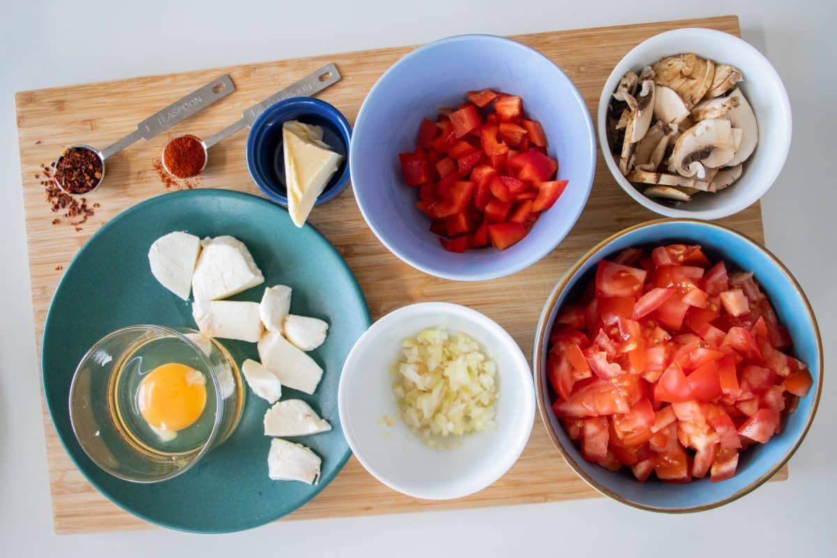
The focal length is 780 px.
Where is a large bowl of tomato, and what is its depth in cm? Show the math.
Location: (678, 365)
Opposite edges: (635, 506), (718, 224)
Size in the image = √((718 − 635)² + (506 − 224)²) = 294 px
True size ≈ 15.8 cm
Depth = focal length × true size ÷ size in the image = 780 × 15.8 ÷ 294 = 41.9 cm
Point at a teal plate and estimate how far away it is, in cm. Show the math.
Location: (144, 299)
Opposite edges: (176, 194), (237, 531)
Size in the image = √((237 − 176)² + (531 − 194)²) = 342 px
True size ≈ 21.5 cm
Depth = focal length × true size ÷ size in the image = 780 × 21.5 ÷ 342 = 49.0 cm
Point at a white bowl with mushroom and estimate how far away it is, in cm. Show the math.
Location: (695, 124)
Opposite edges: (604, 85), (783, 162)
Size in the image = √((783 − 604)² + (162 − 85)²) = 195 px
True size ≈ 10.9 cm
Depth = focal length × true size ÷ size in the image = 780 × 10.9 ÷ 195 = 43.6 cm
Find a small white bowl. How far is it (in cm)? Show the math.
Location: (402, 443)
Opposite edges: (344, 365), (522, 451)
Size in the image = √((522 − 344)² + (451 − 365)²) = 198 px
True size ≈ 11.6 cm
Depth = focal length × true size ÷ size in the image = 780 × 11.6 ÷ 198 = 45.7 cm
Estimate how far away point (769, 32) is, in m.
0.535
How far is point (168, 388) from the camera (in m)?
0.490
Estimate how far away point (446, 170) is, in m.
0.459
